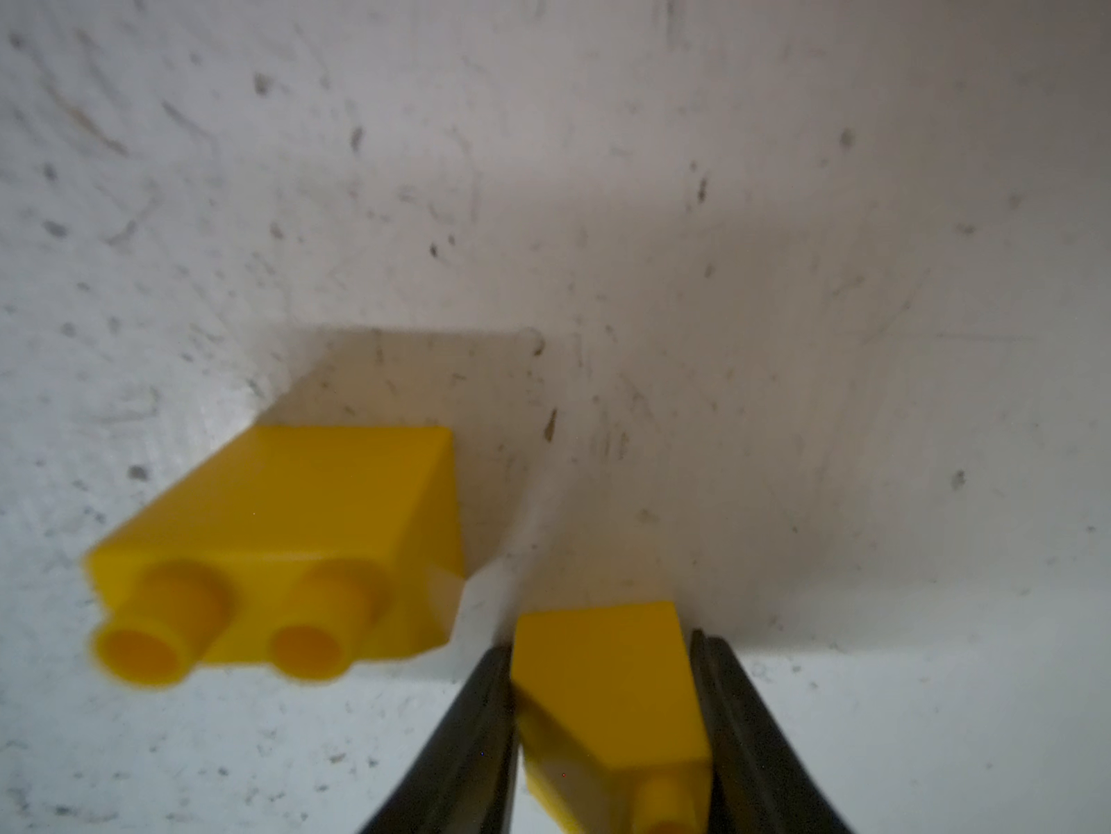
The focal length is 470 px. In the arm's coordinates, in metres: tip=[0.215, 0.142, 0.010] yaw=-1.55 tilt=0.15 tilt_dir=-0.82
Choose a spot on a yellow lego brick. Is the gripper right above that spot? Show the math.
Yellow lego brick: at (619, 762)
Spot straight below the gripper: (601, 674)
Offset right in the image ~ 0.000 m
Offset up in the image ~ 0.010 m (measured parallel to the ground, though from here the point appears below the landing spot)
Image right, in the arm's axes = (cos(yaw), sin(yaw)) = (cos(-1.55), sin(-1.55)) = (0.021, -1.000)
Image up, in the arm's axes = (-sin(yaw), cos(yaw)) = (1.000, 0.021)
Move = offset right * image right + offset up * image up = 0.000 * (0.021, -1.000) + 0.010 * (1.000, 0.021) = (0.010, 0.000) m
Goal = tip + move = (0.215, 0.142) + (0.010, 0.000) = (0.225, 0.142) m
Distance to move = sqrt(0.010**2 + 0.000**2) = 0.010 m
Lined up (within 0.02 m)? 0.010 < 0.02, so yes
